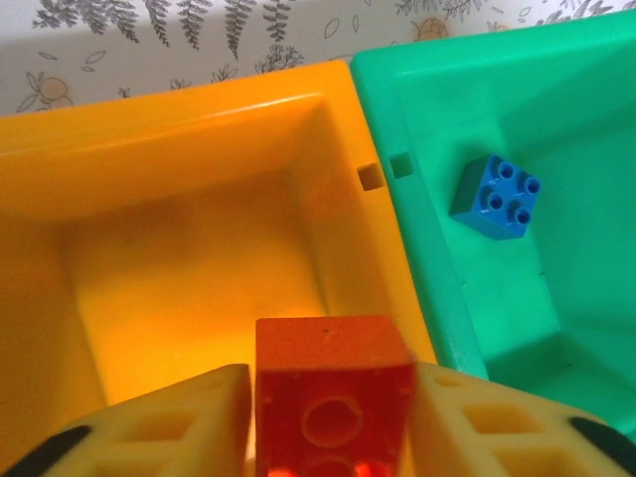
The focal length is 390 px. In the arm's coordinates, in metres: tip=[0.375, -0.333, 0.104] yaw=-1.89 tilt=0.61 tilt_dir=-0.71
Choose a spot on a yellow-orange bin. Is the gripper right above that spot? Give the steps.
Yellow-orange bin: pixel (179, 188)
Going straight down, the gripper lands at: (328, 380)
Error right in the image ≈ -0.043 m
Error up in the image ≈ 0.062 m
Image right, in the arm's axes = (cos(yaw), sin(yaw)) = (cos(-1.89), sin(-1.89)) = (-0.314, -0.949)
Image up, in the arm's axes = (-sin(yaw), cos(yaw)) = (0.949, -0.314)
Move = error right * image right + error up * image up = -0.043 * (-0.314, -0.949) + 0.062 * (0.949, -0.314) = (0.072, 0.021) m
Goal = tip + move = (0.375, -0.333) + (0.072, 0.021) = (0.447, -0.312) m
Distance to move = sqrt(0.072^2 + 0.021^2) = 0.075 m
Lined up (within 0.02 m)? 0.075 >= 0.02, so no
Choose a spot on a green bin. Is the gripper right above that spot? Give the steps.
Green bin: pixel (596, 297)
Going straight down, the gripper lands at: (328, 380)
Error right in the image ≈ 0.147 m
Error up in the image ≈ 0.015 m
Image right, in the arm's axes = (cos(yaw), sin(yaw)) = (cos(-1.89), sin(-1.89)) = (-0.314, -0.949)
Image up, in the arm's axes = (-sin(yaw), cos(yaw)) = (0.949, -0.314)
Move = error right * image right + error up * image up = 0.147 * (-0.314, -0.949) + 0.015 * (0.949, -0.314) = (-0.032, -0.144) m
Goal = tip + move = (0.375, -0.333) + (-0.032, -0.144) = (0.343, -0.477) m
Distance to move = sqrt((-0.032)^2 + (-0.144)^2) = 0.148 m
Lined up (within 0.02 m)? 0.148 >= 0.02, so no
